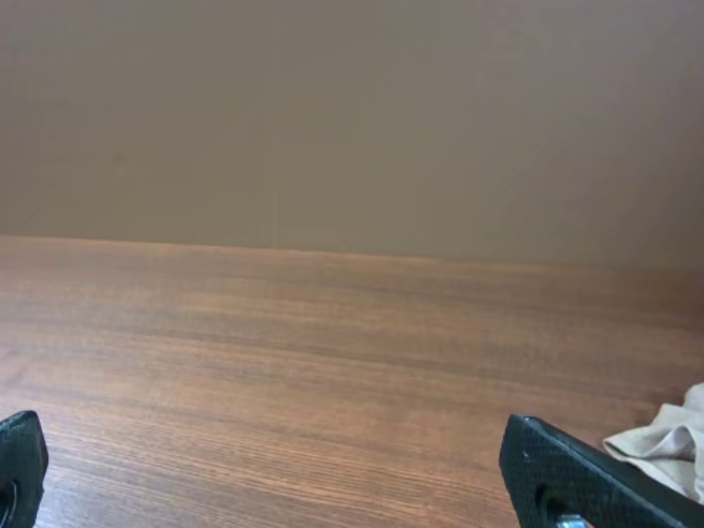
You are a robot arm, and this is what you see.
- To reach the garment @ (694, 449), how far do I go left or right, up or down, forward or back? Measure in cm.
- 24.8 cm right, 15.1 cm down, 14.3 cm forward
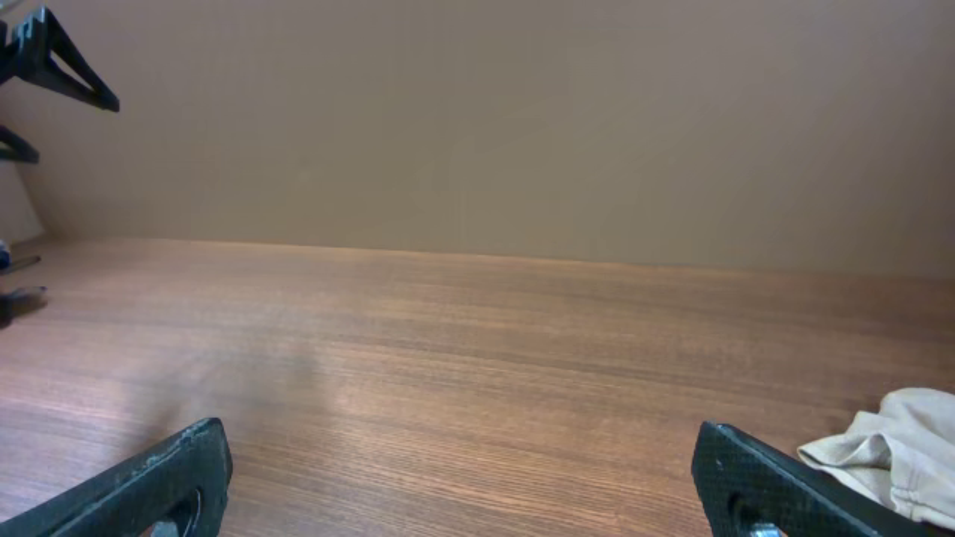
- To reach the garment @ (890, 457), how far do I go left or right, up or down, forward or back? Measure in cm.
- 24.8 cm right, 15.1 cm down, 14.4 cm forward
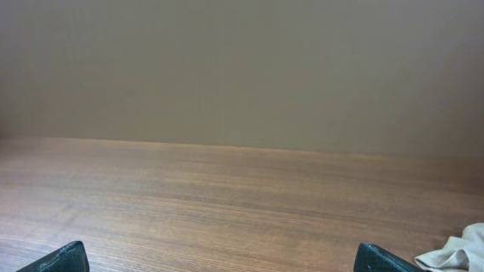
- To reach the garment @ (468, 263), how far do I go left or right, up or down, forward or back? Measure in cm.
- 24.8 cm right, 15.1 cm down, 14.3 cm forward
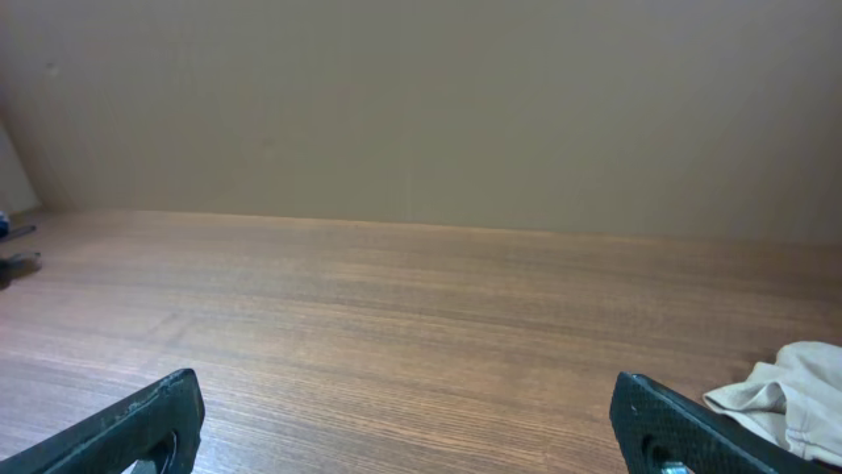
- To reach the garment @ (784, 403), how far do I go left or right, up or down, forward or back? Measure in cm.
- 24.8 cm right, 15.1 cm down, 14.3 cm forward
